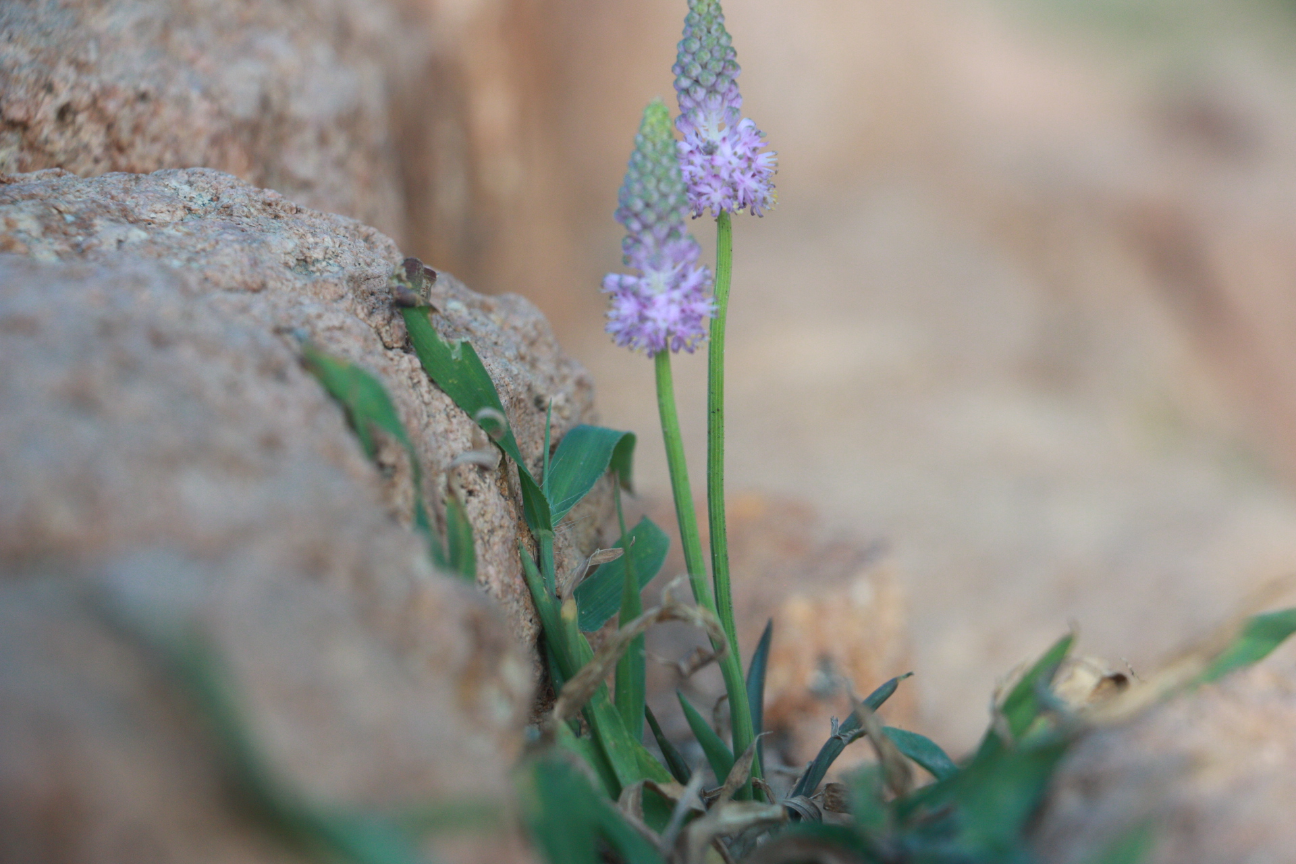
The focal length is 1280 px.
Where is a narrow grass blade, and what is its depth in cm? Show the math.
Position in the image: (635, 651)
Endpoints: (619, 487), (635, 738)
Span in the image = sqrt((635 - 619)^2 + (738 - 487)^2) = 252 px
True span: about 5.2 cm
Depth = focal length * true span / span in the image = 1280 * 5.2 / 252 = 26.4 cm
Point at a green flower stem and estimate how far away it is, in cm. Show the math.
Position in the image: (718, 476)
Endpoints: (722, 211), (753, 775)
Span in the image = sqrt((753 - 722)^2 + (775 - 211)^2) = 565 px
True span: about 11.6 cm
Depth = focal length * true span / span in the image = 1280 * 11.6 / 565 = 26.3 cm
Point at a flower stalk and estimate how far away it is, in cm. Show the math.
Position in the image: (697, 561)
Endpoints: (659, 352), (748, 798)
Span in the image = sqrt((748 - 659)^2 + (798 - 352)^2) = 455 px
True span: about 9.2 cm
Depth = focal length * true span / span in the image = 1280 * 9.2 / 455 = 25.9 cm
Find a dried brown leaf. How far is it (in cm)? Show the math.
Position in the image: (622, 642)
Endpoints: (553, 705), (690, 605)
Span in the image = sqrt((690 - 553)^2 + (705 - 605)^2) = 170 px
True span: about 3.1 cm
Depth = focal length * true span / span in the image = 1280 * 3.1 / 170 = 23.3 cm
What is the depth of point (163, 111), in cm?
37.3
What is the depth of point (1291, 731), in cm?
21.3
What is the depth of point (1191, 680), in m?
0.22
